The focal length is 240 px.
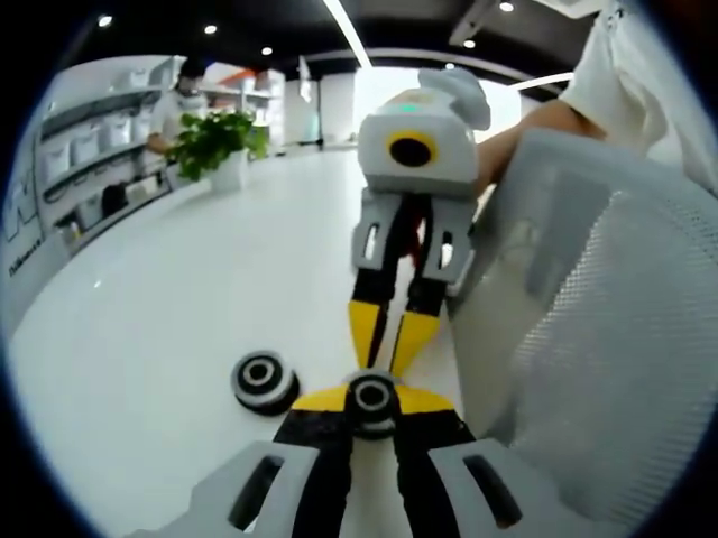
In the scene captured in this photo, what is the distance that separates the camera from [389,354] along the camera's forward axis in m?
0.167

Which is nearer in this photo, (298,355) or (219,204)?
(298,355)

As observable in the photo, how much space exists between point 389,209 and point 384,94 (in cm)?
513.4

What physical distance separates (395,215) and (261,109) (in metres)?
4.266

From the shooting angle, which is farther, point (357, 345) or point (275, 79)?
point (275, 79)

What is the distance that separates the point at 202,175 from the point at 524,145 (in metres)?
0.817

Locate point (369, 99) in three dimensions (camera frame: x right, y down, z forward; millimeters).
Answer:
(69, -3556, 3887)

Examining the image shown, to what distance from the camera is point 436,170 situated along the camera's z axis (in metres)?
0.125

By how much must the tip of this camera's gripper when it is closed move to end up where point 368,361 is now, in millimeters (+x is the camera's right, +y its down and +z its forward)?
(-2, -4, 27)

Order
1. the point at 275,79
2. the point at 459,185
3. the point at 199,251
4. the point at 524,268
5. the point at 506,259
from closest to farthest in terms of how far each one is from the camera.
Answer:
the point at 459,185, the point at 524,268, the point at 506,259, the point at 199,251, the point at 275,79

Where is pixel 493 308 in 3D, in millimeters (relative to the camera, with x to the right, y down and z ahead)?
(108, 29, 182)

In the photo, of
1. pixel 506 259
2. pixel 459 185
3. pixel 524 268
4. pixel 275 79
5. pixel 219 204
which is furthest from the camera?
pixel 275 79

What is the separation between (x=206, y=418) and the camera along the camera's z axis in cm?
11.1

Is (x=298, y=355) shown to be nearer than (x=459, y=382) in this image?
No

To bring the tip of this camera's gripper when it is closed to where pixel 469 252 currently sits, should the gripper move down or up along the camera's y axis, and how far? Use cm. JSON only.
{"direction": "up", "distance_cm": 7.2}

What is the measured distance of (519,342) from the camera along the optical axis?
0.143m

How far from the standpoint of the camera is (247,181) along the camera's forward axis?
2.573 ft

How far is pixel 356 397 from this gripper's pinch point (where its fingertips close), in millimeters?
12

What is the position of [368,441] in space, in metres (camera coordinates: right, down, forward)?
(0.001, 0.095, 0.113)

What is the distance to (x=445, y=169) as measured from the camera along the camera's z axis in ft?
0.403

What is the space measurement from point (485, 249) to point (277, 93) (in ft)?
15.828

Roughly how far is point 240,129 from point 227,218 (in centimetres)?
34.2

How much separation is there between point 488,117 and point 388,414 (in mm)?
180

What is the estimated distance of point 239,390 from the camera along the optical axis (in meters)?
0.116

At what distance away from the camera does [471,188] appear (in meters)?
0.134

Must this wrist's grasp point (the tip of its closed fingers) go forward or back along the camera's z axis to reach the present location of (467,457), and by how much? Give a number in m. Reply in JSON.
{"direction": "back", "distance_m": 0.068}

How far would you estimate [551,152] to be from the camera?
0.467 ft
